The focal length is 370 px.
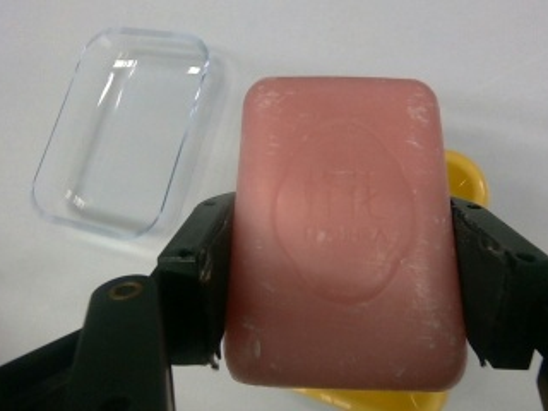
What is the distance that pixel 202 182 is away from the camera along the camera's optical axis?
0.810 ft

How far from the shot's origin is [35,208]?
27.8cm

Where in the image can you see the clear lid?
(120, 129)

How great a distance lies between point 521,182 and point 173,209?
0.209 meters

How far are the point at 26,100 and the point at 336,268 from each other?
319 millimetres

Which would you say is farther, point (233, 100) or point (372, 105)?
point (233, 100)

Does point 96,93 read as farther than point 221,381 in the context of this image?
Yes

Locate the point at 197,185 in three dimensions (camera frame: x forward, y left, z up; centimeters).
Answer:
(24.7, 4.9, 1.3)

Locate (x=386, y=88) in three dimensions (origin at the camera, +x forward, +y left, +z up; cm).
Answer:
(8.2, -2.5, 2.6)

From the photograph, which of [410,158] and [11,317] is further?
[11,317]

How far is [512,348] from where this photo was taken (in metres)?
0.067

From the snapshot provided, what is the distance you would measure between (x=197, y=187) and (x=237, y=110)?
0.058 m

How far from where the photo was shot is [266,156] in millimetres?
80

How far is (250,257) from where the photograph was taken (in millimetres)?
79

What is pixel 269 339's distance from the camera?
2.93 inches

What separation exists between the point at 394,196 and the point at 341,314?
26 millimetres

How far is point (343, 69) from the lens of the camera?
23.8 cm

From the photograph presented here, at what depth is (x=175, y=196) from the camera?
9.85 inches
